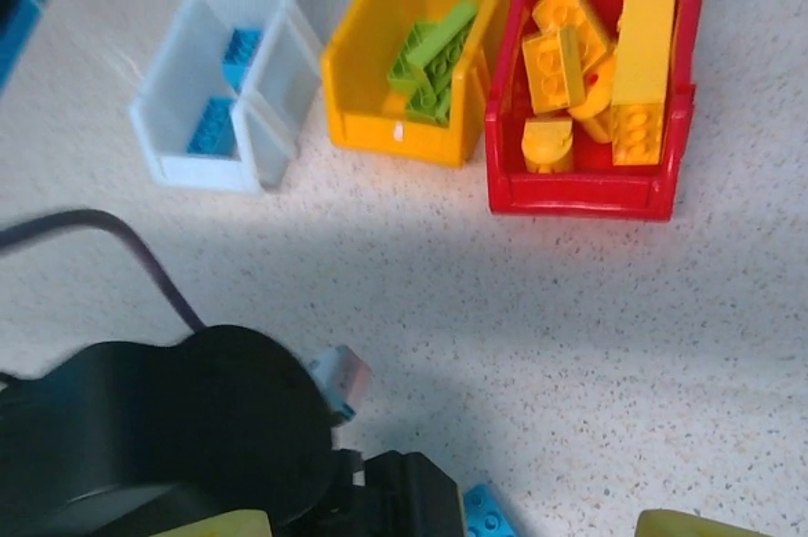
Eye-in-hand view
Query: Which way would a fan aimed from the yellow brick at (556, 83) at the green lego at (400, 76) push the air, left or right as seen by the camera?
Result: left
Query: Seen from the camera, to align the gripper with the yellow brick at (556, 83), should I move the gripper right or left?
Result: right
